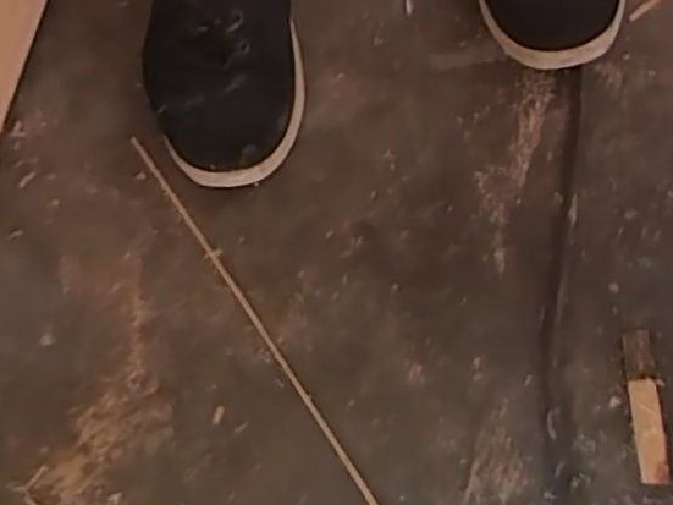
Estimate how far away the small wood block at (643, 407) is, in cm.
47.1
